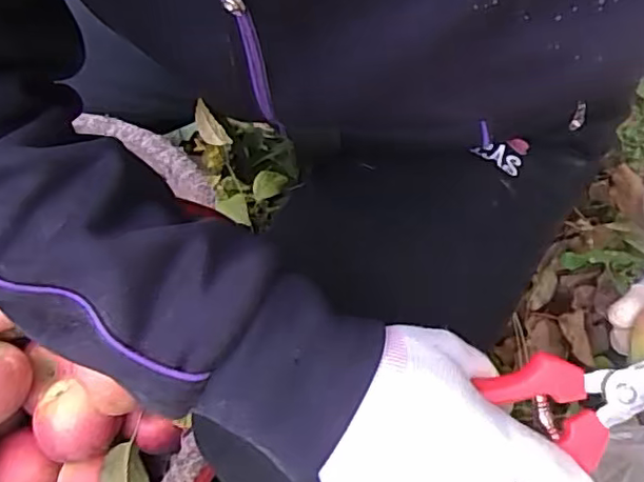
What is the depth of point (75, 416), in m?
0.509
